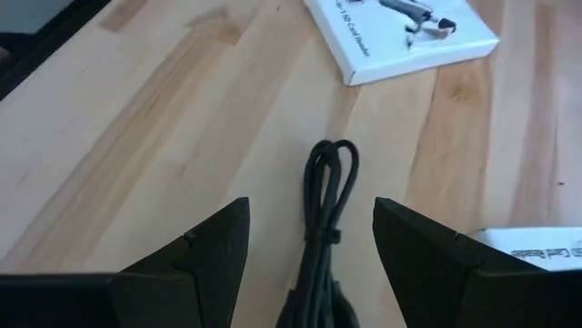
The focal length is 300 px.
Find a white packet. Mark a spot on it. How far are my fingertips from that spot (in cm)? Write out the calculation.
Where the fingertips would meet: pixel (318, 214), depth ~ 10.9 cm
White packet: pixel (400, 32), depth ~ 20.2 cm
Ahead = object depth - fingertip depth = 20.2 - 10.9 = 9.3 cm
Right of the fingertips ~ 6.5 cm
Down from the fingertips ~ -10.8 cm
Total distance = sqrt(ahead**2 + right**2 + down**2) = sqrt(9.3**2 + 6.5**2 + (-10.8)**2) = 15.7 cm
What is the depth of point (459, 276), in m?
0.060
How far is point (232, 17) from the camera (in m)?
0.214
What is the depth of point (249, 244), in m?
0.146
